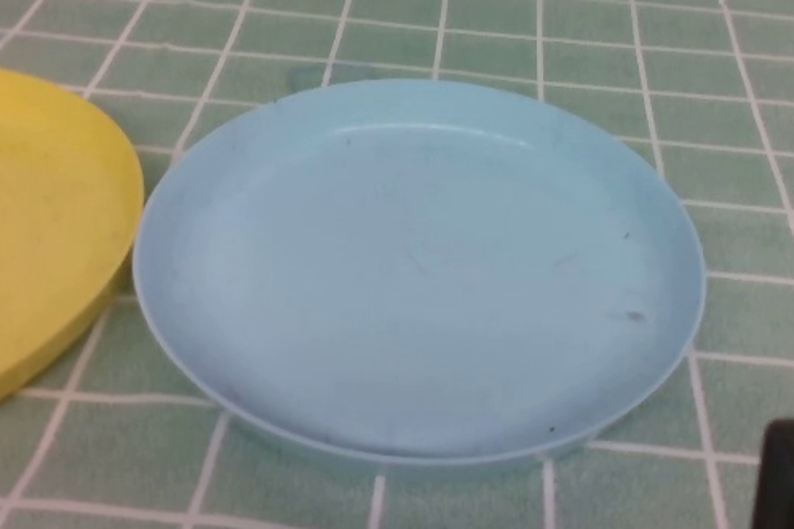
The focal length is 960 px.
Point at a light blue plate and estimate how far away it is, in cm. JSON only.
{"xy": [419, 264], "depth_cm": 34.2}
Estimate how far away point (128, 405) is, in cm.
29.0
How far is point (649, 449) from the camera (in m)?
0.292
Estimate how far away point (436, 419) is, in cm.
29.1
